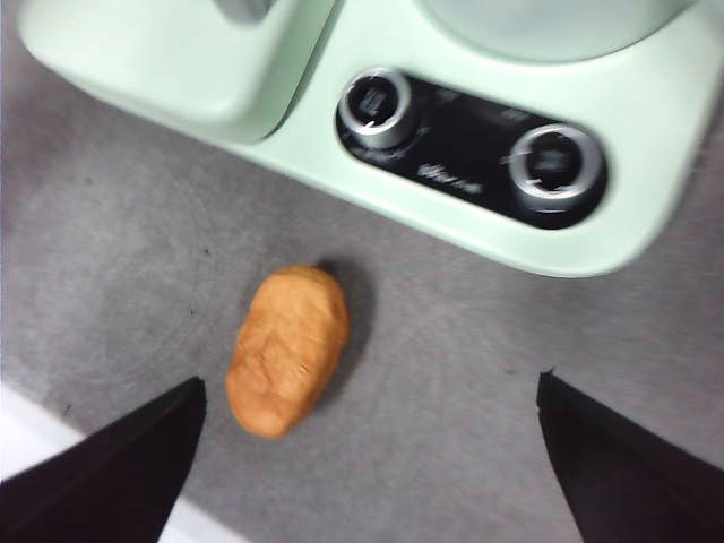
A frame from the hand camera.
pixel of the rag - not in view
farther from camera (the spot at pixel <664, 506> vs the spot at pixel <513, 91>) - the spot at pixel <513, 91>
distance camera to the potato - 26.4 cm
